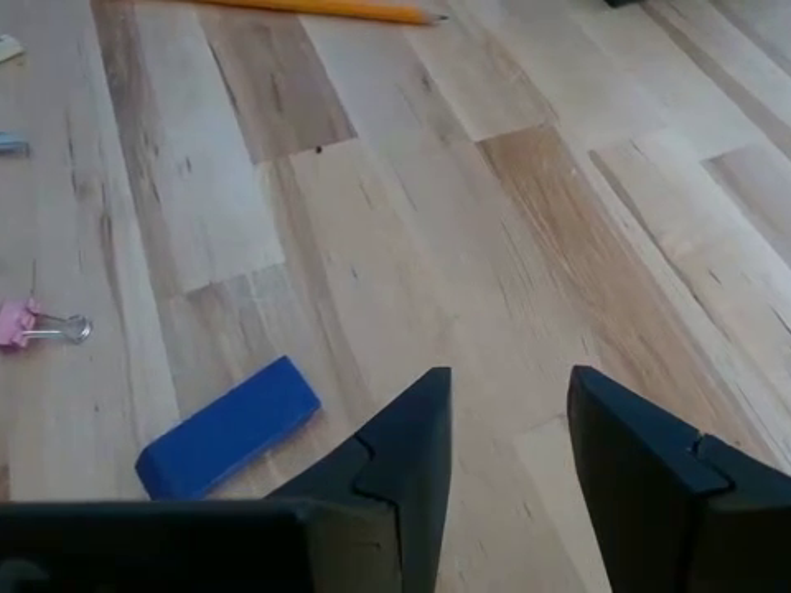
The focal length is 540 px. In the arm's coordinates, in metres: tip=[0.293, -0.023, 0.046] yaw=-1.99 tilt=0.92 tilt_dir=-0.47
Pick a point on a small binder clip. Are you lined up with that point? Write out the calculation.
Small binder clip: at (23, 323)
Going straight down, the gripper lands at: (489, 466)
Gap right in the image: about -0.146 m
Gap up in the image: about 0.038 m
Image right, in the arm's axes = (cos(yaw), sin(yaw)) = (cos(-1.99), sin(-1.99)) = (-0.407, -0.913)
Image up, in the arm's axes = (-sin(yaw), cos(yaw)) = (0.913, -0.407)
Move = gap right * image right + gap up * image up = -0.146 * (-0.407, -0.913) + 0.038 * (0.913, -0.407) = (0.094, 0.118) m
New position = tip + move = (0.293, -0.023) + (0.094, 0.118) = (0.387, 0.095) m
Length of the move = sqrt(0.094^2 + 0.118^2) = 0.151 m
Lined up (within 0.02 m)? 0.151 >= 0.02, so no
